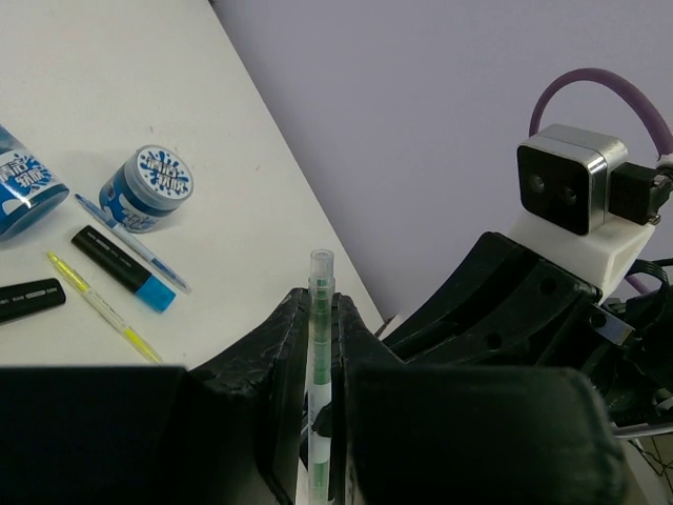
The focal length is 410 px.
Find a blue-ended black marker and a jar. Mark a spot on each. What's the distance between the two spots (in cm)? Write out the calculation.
Blue-ended black marker: pixel (89, 241), depth ≈ 37.2 cm
Jar: pixel (148, 188), depth ≈ 38.0 cm
Difference in the image plane ≈ 7.0 cm
Depth difference = 38.0 − 37.2 = 0.8 cm
Distance = √(difference in the image plane² + depth difference²) = √(7.0² + 0.8²) = 7.0 cm
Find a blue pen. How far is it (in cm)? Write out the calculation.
Location: (116, 226)
Edge pixels: (77, 194), (190, 292)
Span in the image = √((190 − 77)² + (292 − 194)²) = 150 px
Actual span ≈ 14.4 cm
Distance from the camera = focal length × actual span ÷ span in the image = 410 × 14.4 ÷ 150 = 39.4 cm
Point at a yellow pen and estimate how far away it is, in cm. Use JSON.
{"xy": [70, 276], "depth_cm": 35.3}
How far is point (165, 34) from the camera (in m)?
0.615
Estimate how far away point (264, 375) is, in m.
0.076
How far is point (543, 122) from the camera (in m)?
0.607
